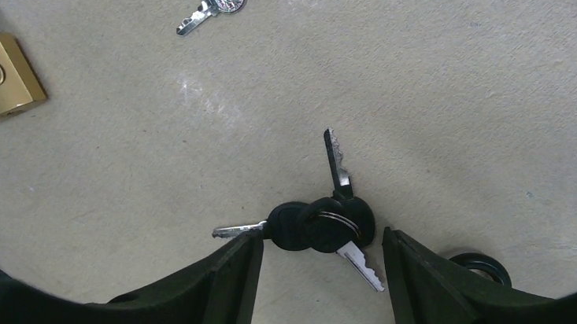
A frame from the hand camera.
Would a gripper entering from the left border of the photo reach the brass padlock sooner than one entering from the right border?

Yes

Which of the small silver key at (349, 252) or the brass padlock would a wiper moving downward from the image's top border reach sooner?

The brass padlock

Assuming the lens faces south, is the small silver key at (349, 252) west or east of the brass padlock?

West

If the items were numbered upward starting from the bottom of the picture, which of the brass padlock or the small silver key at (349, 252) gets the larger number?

The brass padlock

